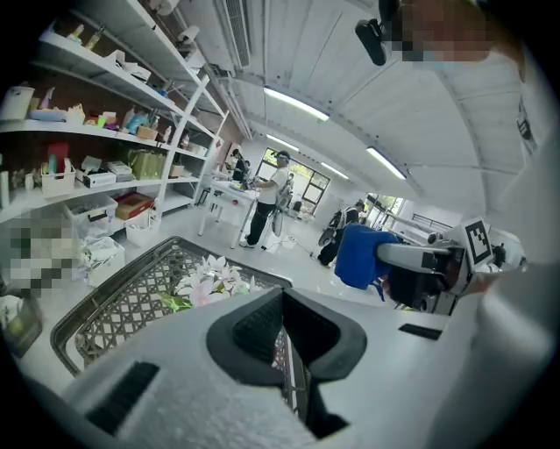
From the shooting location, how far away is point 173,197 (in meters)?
1.981

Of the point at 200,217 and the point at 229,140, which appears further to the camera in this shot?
the point at 229,140

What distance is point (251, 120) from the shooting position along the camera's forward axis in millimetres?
3575

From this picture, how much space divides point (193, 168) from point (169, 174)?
3.029 feet

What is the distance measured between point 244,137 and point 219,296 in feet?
19.793

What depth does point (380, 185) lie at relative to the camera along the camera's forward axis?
13.923 ft

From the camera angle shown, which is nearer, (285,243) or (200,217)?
(200,217)

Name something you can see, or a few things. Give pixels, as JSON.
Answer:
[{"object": "flower pot", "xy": [209, 280]}, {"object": "lattice table", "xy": [118, 307]}]

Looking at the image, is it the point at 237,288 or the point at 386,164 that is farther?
the point at 386,164

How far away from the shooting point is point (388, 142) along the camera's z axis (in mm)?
1976

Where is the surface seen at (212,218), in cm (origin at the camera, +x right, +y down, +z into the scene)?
(-130.9, -10.9, 239.8)

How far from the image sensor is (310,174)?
15.463ft

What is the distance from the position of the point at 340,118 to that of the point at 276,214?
2.309m

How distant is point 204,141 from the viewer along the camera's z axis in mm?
2048

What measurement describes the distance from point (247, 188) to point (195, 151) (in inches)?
43.89

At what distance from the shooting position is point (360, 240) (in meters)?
0.151

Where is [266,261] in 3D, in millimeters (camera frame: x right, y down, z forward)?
(-199, 565, 1949)

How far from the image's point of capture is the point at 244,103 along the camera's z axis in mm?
2880
